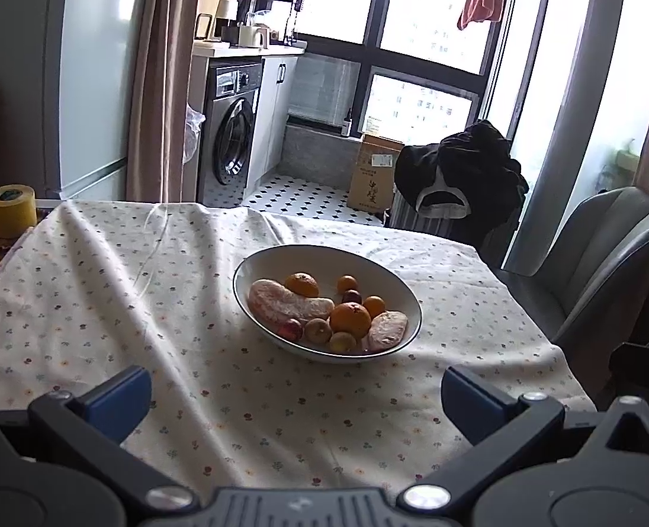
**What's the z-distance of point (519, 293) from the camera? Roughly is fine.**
The depth is 1.32 m.

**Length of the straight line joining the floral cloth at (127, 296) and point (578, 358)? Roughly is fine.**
Somewhere around 1.26 m.

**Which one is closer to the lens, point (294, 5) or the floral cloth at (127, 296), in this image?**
The floral cloth at (127, 296) is nearer the lens.

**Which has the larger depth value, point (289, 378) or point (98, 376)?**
Point (289, 378) lies farther out.

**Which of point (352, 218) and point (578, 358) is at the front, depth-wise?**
The closer one is point (578, 358).

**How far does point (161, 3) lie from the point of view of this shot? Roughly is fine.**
1.09 m or so.

